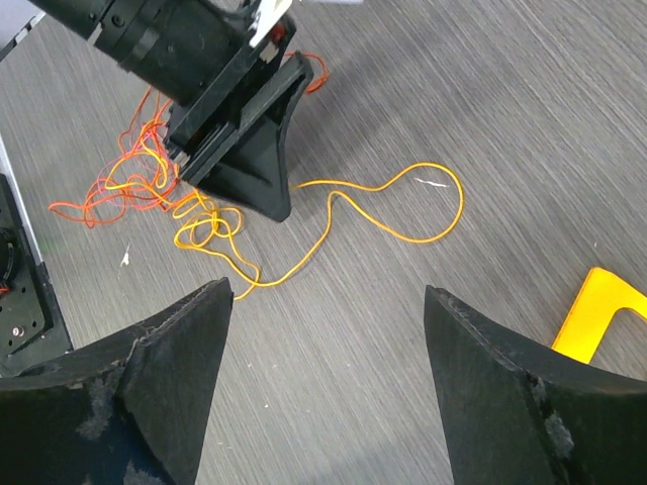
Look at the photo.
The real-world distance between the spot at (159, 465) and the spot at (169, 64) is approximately 204 millimeters.
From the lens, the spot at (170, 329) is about 99 millimeters away.
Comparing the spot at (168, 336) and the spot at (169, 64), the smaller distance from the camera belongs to the spot at (168, 336).
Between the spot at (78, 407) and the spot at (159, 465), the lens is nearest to the spot at (78, 407).
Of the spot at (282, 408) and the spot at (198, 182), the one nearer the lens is the spot at (198, 182).
